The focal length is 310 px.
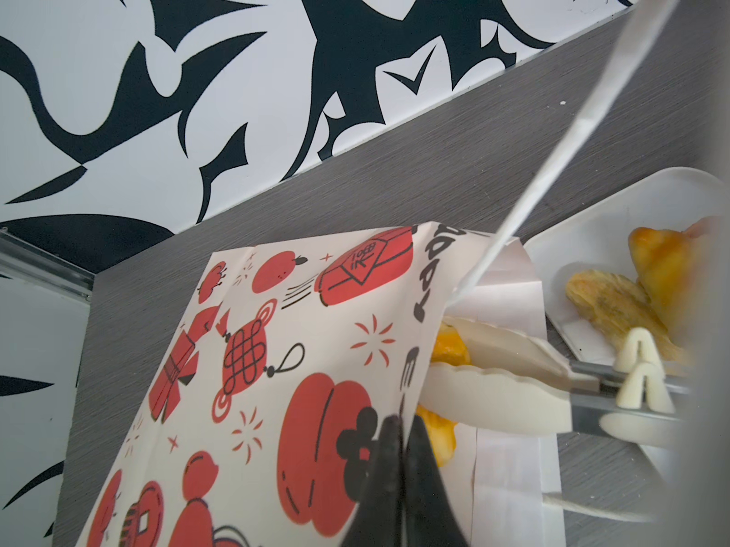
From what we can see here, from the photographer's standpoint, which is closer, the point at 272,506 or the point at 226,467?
the point at 272,506

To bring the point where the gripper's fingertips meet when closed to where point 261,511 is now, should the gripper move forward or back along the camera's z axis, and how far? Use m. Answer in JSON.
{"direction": "forward", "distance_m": 0.020}

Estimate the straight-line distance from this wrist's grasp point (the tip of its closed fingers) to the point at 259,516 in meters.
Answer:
0.06

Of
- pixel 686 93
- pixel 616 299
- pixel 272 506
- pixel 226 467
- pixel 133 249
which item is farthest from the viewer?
pixel 133 249

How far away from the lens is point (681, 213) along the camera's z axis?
273 millimetres

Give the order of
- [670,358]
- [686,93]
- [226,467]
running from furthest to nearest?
[686,93]
[670,358]
[226,467]

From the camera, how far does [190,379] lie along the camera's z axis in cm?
20.3

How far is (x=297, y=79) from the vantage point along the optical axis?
413mm

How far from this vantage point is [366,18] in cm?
38.2

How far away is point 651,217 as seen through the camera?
0.922ft

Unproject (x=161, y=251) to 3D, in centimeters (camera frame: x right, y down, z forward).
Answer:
(-29.6, -3.1, 48.9)

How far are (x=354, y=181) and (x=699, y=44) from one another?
0.51 metres

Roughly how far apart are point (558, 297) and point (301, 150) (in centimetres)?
40.6

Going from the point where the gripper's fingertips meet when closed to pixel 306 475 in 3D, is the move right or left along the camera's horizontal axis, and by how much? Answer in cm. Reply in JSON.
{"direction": "left", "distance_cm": 3.0}

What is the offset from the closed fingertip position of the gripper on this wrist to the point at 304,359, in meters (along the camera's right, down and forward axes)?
(-0.036, -0.013, 0.044)

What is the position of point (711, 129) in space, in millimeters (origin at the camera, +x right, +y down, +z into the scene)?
(400, -155, 302)

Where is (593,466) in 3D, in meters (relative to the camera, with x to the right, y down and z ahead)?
(0.177, 0.139, 0.221)

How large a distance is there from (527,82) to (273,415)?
51.5 centimetres

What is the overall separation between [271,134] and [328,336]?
40.3 centimetres

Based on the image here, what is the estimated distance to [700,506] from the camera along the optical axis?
18.9cm

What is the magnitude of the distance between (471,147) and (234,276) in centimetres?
33.2

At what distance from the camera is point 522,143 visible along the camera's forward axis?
14.79 inches

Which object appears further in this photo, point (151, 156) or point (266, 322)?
point (151, 156)

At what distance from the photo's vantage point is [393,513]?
6.2 cm

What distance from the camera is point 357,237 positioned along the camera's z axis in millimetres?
186

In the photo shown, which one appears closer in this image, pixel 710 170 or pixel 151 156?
pixel 710 170

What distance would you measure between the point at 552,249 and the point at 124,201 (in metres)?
0.56
